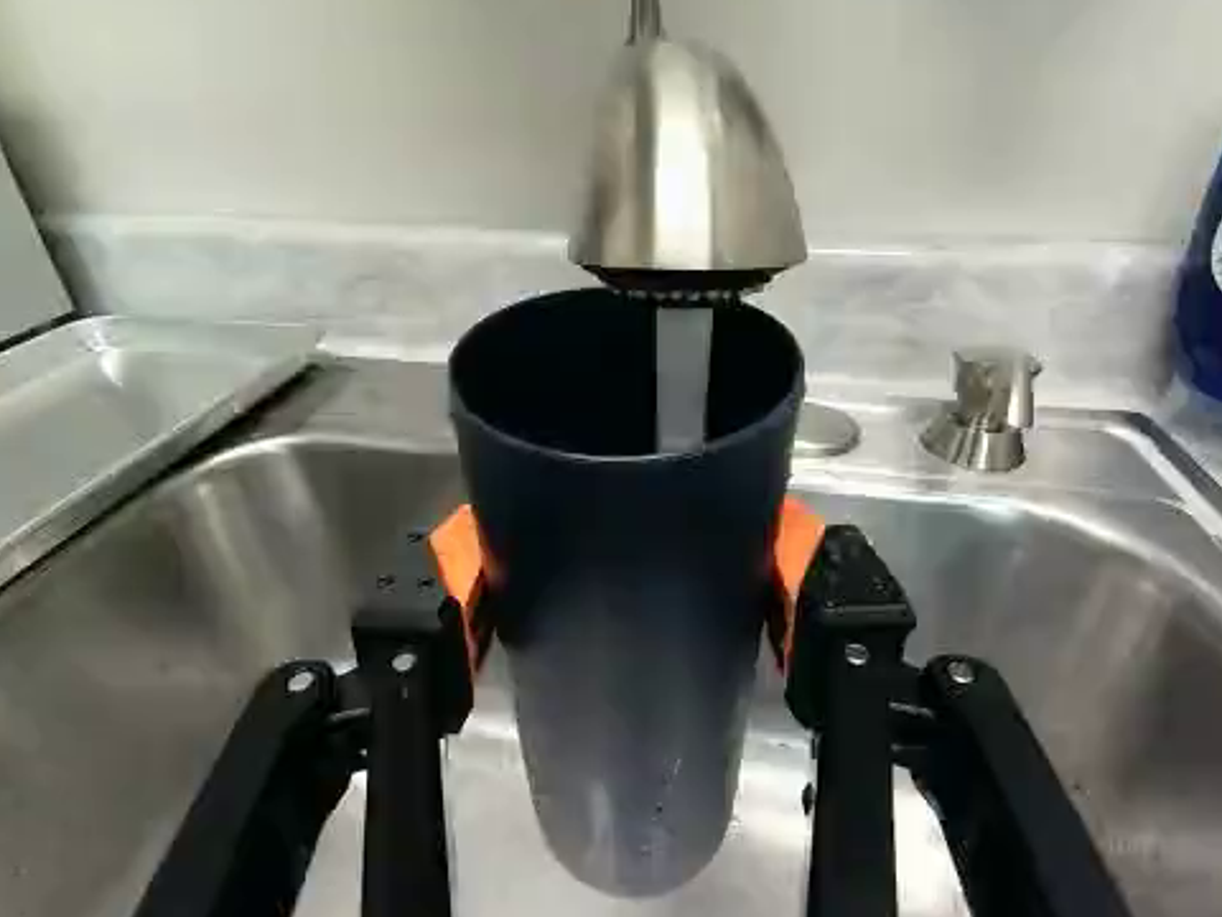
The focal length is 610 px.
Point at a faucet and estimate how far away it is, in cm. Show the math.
Pixel: (976, 434)
Edges: (968, 466), (994, 346)
Size in the image = √((994 − 968)² + (466 − 346)²) = 123 px
Physical size ≈ 6.6 cm
Distance from the camera = focal length × physical size / size in the image = 610 × 6.6 / 123 = 32.7 cm
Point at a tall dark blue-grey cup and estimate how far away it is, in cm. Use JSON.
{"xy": [632, 778], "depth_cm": 12.9}
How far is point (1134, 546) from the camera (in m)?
0.28
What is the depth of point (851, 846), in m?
0.09
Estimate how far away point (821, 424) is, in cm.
37.0
